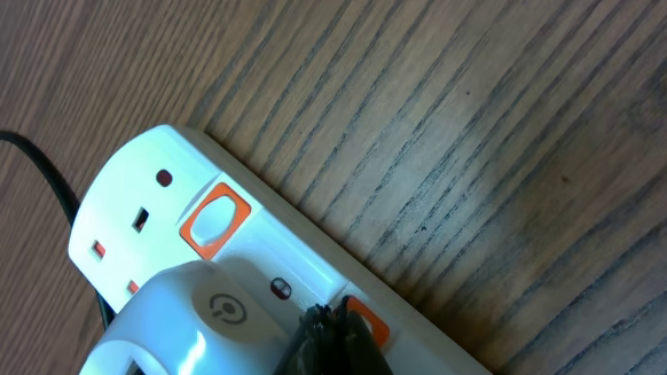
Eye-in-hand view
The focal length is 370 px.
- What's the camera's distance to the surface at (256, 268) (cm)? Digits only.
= 11
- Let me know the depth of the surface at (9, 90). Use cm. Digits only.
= 20
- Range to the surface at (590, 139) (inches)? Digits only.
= 4
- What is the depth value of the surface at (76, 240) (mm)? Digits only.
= 138
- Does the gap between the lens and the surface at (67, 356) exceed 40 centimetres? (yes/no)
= no
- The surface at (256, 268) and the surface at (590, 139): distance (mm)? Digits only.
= 100
